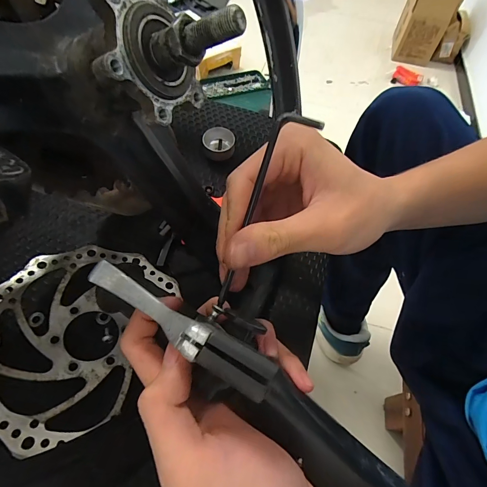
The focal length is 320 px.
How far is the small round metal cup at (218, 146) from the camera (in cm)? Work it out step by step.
Edge pixels: (218, 126), (218, 161)
Real size ≈ 3.8 cm
Apparent size = 161 - 126 = 35 px
Distance = focal length · real size / apparent size = 320 · 3.8 / 35 = 34.7 cm
